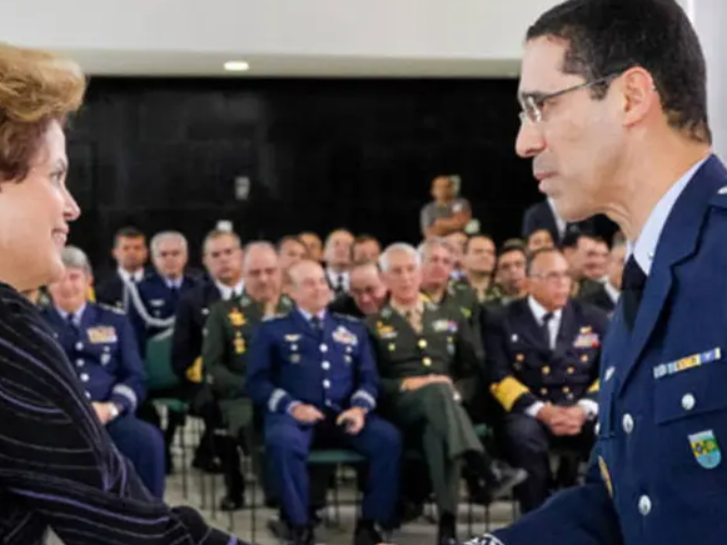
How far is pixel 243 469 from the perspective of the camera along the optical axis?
6710 mm

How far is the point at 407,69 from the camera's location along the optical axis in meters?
9.60

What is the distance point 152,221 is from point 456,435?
6.12 m

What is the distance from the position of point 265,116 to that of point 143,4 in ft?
10.2

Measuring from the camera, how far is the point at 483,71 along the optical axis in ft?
31.6

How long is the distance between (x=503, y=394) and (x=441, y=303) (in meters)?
0.69

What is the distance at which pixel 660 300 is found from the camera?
4.96 feet

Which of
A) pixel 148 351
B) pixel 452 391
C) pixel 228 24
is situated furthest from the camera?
pixel 228 24

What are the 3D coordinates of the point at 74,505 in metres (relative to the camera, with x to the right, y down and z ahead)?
(-0.33, 0.26, 1.38)

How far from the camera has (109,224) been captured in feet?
35.4

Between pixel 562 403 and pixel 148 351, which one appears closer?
pixel 562 403

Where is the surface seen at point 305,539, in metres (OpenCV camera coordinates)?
(-0.25, 1.15, 5.26)

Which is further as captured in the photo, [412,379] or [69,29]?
[69,29]

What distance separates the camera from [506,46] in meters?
8.41

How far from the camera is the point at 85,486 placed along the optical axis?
1.38 metres

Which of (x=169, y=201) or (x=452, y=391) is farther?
(x=169, y=201)

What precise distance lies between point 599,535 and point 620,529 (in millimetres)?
31

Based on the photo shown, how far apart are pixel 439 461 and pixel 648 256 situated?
12.8 ft

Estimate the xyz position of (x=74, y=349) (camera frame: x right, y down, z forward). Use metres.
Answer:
(-1.31, 0.35, 5.53)

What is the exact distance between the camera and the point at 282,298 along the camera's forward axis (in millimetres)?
6325

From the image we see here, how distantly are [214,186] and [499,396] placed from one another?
19.2 ft

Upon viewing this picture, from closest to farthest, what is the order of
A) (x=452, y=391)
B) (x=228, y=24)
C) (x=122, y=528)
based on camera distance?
1. (x=122, y=528)
2. (x=452, y=391)
3. (x=228, y=24)

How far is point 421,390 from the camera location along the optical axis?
17.9ft
